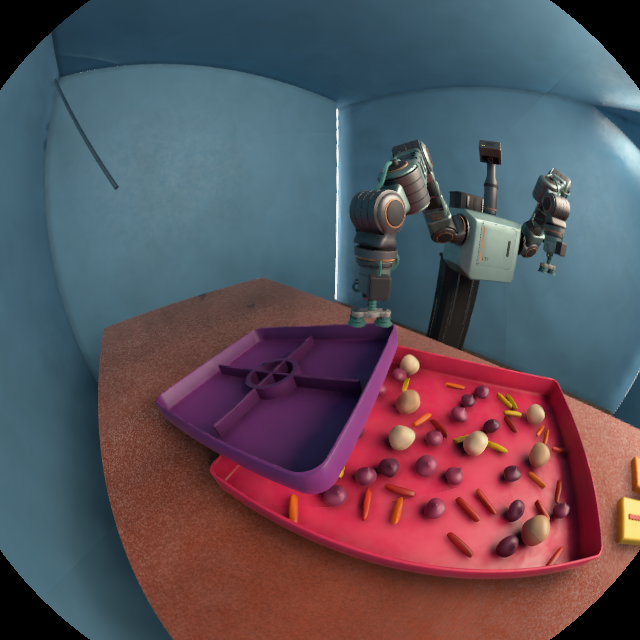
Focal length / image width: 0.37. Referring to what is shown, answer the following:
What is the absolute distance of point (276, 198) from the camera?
5.820ft

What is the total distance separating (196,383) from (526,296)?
2.126 metres

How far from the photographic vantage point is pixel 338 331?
1.863 ft

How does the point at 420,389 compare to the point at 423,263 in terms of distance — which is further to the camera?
the point at 423,263

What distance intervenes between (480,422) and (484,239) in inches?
26.42

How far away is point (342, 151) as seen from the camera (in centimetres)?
210.2

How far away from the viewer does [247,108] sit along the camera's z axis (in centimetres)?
125.2

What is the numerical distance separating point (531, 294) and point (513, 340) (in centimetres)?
42.4

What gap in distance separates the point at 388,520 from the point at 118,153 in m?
1.947

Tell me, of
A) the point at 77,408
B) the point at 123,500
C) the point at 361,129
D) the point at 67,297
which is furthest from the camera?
the point at 361,129

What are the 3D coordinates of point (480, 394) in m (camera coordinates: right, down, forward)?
(0.379, 0.176, 0.453)

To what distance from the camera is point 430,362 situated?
0.558 meters

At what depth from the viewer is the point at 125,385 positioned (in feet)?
1.610

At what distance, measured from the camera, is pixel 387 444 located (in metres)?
0.381

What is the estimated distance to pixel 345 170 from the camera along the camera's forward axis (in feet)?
7.144

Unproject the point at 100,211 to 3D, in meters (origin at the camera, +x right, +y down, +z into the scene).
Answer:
(-1.322, -0.654, 0.885)

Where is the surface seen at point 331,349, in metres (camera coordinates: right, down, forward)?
(0.026, 0.068, 0.542)

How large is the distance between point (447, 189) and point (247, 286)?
5.669 ft

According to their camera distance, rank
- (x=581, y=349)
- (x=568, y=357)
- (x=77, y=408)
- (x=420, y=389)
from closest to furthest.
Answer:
1. (x=420, y=389)
2. (x=77, y=408)
3. (x=581, y=349)
4. (x=568, y=357)

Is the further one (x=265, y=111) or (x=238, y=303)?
(x=265, y=111)

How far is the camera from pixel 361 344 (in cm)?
52.8

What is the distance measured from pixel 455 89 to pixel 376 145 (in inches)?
38.70

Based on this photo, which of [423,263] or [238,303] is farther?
[423,263]
